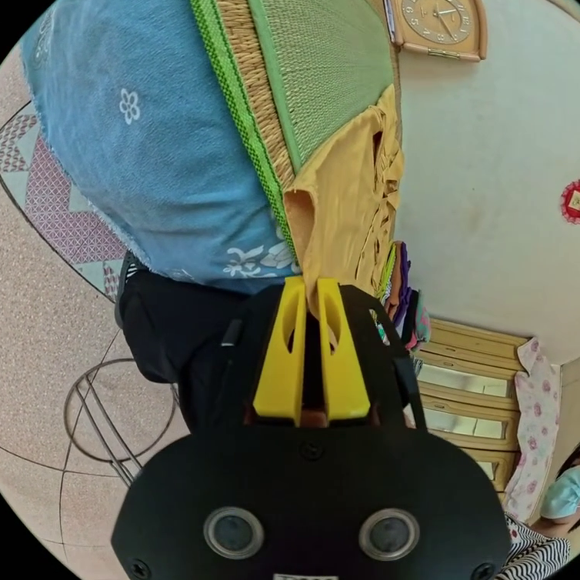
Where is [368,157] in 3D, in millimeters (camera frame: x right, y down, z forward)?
(147, -256, 354)

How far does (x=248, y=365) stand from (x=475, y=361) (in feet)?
7.416

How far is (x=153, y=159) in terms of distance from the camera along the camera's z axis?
11.0cm

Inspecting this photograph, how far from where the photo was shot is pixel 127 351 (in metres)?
0.574

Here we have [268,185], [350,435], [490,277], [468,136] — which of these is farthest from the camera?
[490,277]

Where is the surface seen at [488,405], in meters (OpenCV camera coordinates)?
(1.720, 1.050, 1.239)

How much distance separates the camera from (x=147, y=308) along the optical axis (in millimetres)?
322

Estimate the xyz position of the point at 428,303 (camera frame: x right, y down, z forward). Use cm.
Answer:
(124.7, 12.8, 171.7)

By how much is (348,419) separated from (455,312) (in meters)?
2.186

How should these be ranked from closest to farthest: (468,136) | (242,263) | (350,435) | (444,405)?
(350,435)
(242,263)
(468,136)
(444,405)

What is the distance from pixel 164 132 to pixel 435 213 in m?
1.355

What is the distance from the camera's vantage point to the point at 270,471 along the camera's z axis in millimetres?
44

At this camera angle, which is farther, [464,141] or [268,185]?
[464,141]

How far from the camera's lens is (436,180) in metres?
0.877

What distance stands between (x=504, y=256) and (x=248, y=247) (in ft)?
5.304

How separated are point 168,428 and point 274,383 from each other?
40.51 inches

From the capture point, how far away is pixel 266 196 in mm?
139

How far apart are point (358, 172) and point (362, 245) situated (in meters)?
0.194

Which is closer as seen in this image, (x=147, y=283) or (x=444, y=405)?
(x=147, y=283)

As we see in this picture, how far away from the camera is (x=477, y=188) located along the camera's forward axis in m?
0.776

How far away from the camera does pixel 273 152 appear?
0.124m

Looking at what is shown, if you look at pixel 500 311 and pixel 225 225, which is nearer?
pixel 225 225

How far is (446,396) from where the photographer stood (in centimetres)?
142.7
